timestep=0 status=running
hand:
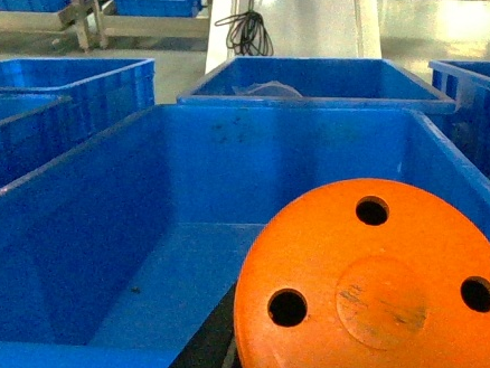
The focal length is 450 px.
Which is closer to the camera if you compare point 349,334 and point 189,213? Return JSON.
{"value": "point 349,334"}
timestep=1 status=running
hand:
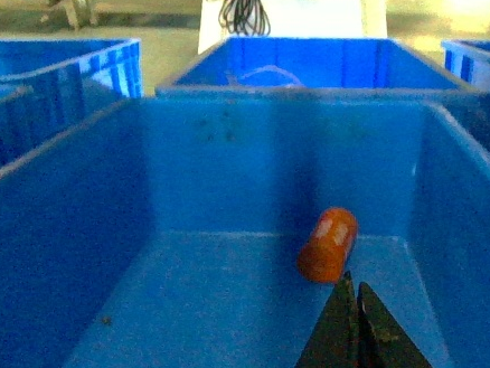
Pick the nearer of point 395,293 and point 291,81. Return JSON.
{"value": "point 395,293"}
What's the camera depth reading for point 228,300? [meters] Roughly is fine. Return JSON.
{"value_m": 0.41}
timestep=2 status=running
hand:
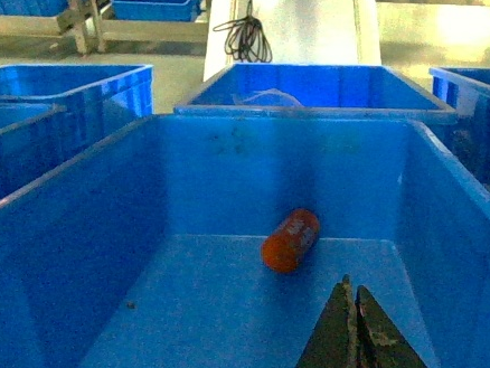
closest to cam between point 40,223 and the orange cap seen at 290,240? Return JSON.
{"value": "point 40,223"}
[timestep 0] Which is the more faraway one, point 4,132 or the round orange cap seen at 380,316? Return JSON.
{"value": "point 4,132"}
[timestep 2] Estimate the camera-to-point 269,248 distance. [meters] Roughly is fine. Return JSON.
{"value_m": 0.48}
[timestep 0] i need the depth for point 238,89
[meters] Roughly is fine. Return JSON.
{"value_m": 0.85}
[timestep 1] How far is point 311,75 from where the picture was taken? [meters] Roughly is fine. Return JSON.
{"value_m": 0.89}
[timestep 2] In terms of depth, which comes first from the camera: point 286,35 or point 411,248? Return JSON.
{"value": "point 411,248"}
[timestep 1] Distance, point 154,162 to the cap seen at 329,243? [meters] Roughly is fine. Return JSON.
{"value_m": 0.21}
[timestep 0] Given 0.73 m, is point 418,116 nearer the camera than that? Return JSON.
{"value": true}
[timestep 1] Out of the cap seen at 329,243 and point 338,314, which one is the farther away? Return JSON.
{"value": "cap seen at 329,243"}
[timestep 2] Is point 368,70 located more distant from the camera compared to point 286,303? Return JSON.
{"value": true}
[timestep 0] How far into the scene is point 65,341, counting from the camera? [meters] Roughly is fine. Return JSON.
{"value_m": 0.36}
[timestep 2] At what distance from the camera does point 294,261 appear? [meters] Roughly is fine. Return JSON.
{"value_m": 0.48}
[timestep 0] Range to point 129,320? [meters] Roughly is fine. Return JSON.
{"value_m": 0.42}
